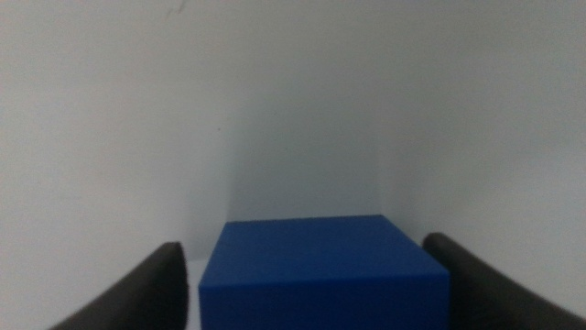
how far from the blue cube at pixel (326, 273) are the gripper tips right now
Round it. Don't use digits. -> one inch
